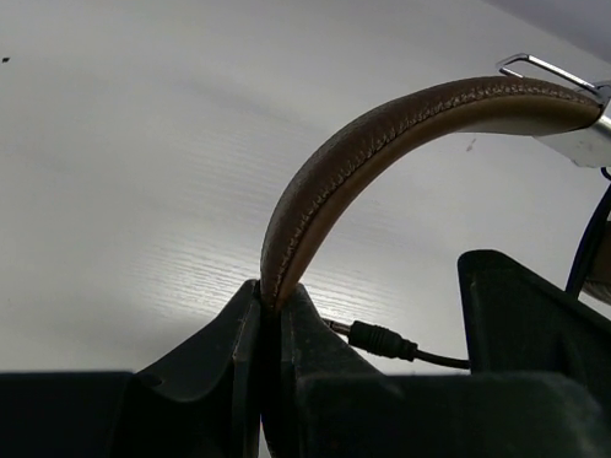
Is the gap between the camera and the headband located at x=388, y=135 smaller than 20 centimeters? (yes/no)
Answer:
Yes
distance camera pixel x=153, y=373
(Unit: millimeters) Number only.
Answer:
76
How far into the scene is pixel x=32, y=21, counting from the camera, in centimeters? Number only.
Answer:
31.5
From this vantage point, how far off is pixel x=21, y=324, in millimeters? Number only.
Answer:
258
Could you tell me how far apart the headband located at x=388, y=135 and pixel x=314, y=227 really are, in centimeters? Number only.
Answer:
2.9
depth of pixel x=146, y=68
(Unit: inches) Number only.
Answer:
13.3
